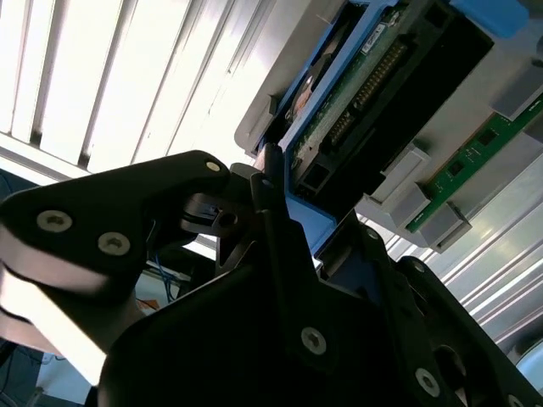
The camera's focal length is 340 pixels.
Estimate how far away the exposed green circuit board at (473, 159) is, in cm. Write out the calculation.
Real span: about 2.2 cm
Edges: (461, 147), (481, 168)
Apparent span = sqrt((481 - 461)^2 + (168 - 147)^2) = 29 px
Depth = focal length * real span / apparent span = 340 * 2.2 / 29 = 25.8 cm
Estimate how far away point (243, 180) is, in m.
0.119
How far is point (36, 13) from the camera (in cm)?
22.5
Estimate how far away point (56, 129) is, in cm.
26.9
